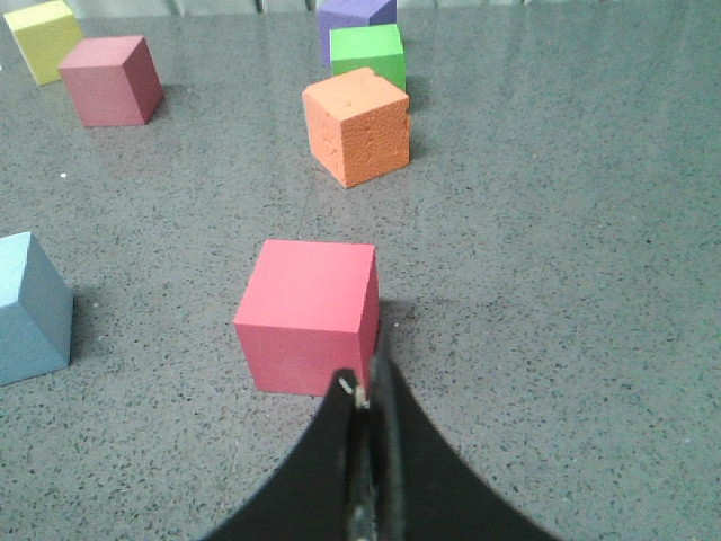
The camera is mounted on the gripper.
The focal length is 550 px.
The estimated depth of the pink cube at (108, 73) from the camera is 492 mm.
The pink cube at (108, 73) has a width of 83 mm.
The block at (306, 318) sits 266 mm from the camera.
